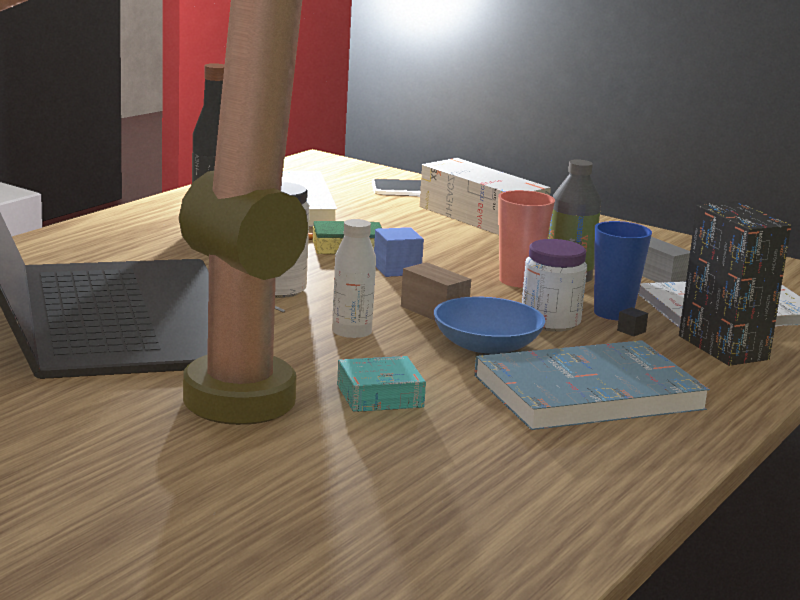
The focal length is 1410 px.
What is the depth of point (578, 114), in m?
2.251
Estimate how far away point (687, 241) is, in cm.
204.2
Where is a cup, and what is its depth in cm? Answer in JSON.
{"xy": [520, 230], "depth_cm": 177.7}
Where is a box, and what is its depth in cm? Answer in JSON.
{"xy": [469, 191], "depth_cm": 204.1}
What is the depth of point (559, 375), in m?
1.483
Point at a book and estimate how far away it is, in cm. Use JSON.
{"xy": [589, 384], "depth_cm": 146.5}
